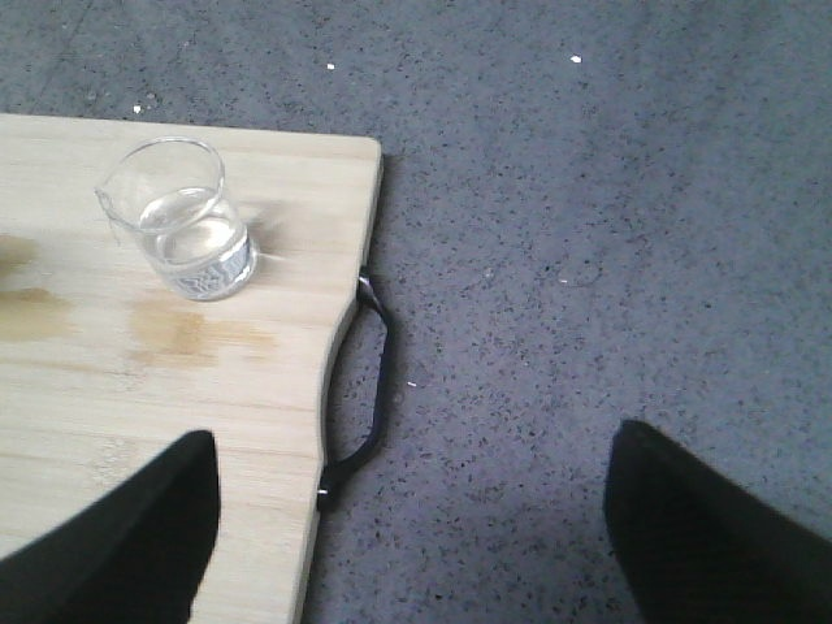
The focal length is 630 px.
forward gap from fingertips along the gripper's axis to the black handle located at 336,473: 12 cm.
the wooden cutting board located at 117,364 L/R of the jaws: Left.
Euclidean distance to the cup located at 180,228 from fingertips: 18 cm.
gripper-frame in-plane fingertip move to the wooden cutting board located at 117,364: Left by 13 cm / down by 6 cm.
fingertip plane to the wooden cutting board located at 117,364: 16 cm.
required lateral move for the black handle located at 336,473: Left.
